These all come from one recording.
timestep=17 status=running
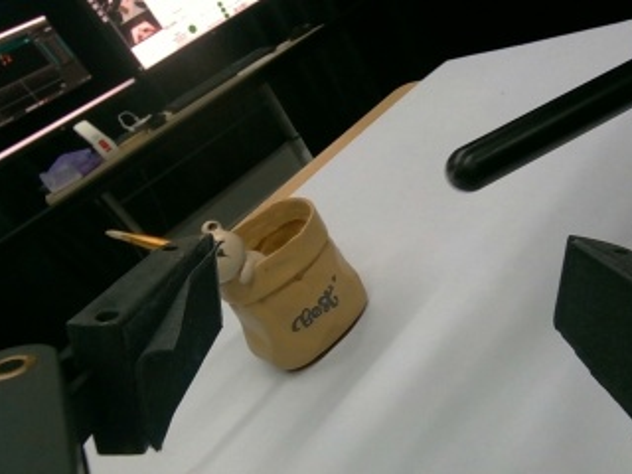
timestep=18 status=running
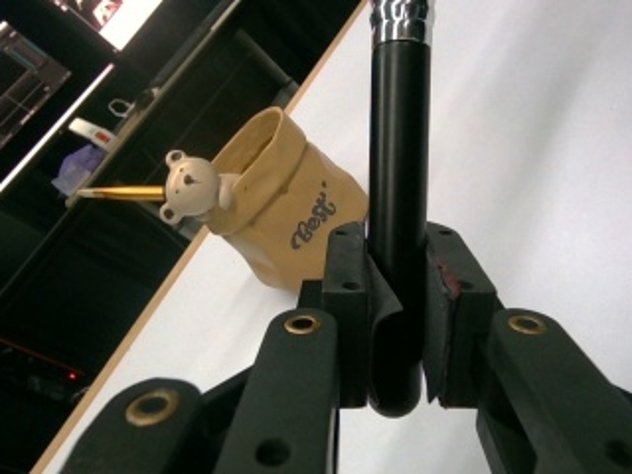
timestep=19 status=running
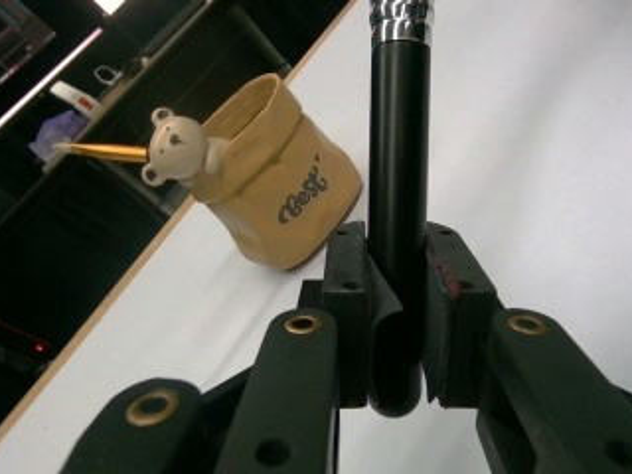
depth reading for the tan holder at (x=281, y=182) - 21.6 centimetres
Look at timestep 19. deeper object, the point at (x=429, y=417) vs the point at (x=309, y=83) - the point at (x=309, y=83)
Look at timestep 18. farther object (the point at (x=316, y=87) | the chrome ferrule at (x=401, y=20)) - the point at (x=316, y=87)
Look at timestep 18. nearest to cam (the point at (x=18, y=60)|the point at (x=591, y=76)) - the point at (x=591, y=76)
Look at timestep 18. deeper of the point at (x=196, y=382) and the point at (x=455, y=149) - the point at (x=196, y=382)
